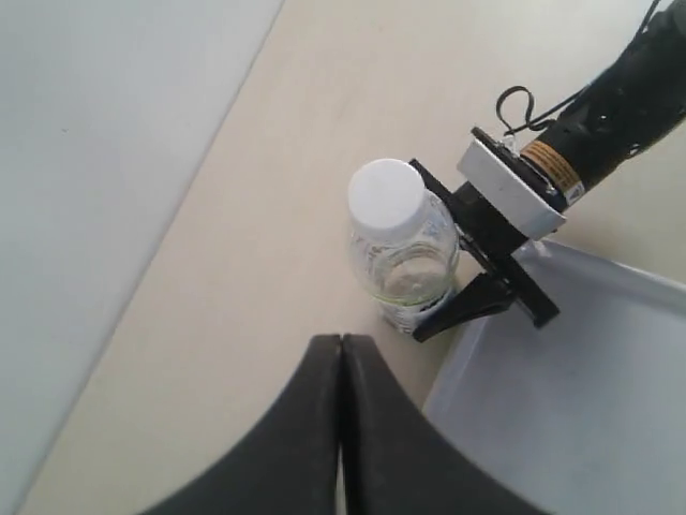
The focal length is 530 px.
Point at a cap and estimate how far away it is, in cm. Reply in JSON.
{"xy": [386, 201], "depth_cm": 24.6}
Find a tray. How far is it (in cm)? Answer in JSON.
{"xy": [579, 408], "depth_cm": 39.9}
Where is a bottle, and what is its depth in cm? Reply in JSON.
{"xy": [412, 269], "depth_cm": 30.1}
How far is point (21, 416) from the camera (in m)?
0.457
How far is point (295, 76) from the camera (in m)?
0.612
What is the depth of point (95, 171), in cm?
45.6
